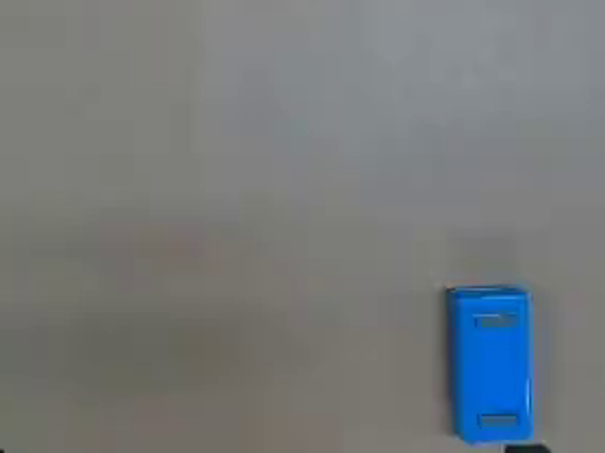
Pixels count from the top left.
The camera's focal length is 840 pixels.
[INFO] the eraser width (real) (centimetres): 6.2
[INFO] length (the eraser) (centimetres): 11.5
